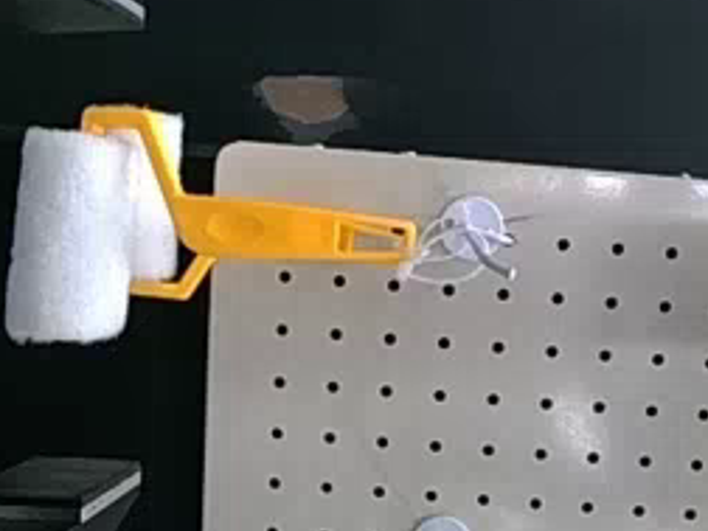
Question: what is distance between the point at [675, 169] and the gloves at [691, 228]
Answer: I'd need a view that shows the gloves, and this one doesn't.

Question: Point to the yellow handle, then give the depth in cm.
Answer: [285, 231], 24.1 centimeters

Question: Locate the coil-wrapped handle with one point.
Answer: This photo doesn't show any coil-wrapped handle.

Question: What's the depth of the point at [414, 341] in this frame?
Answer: 32.8 centimeters

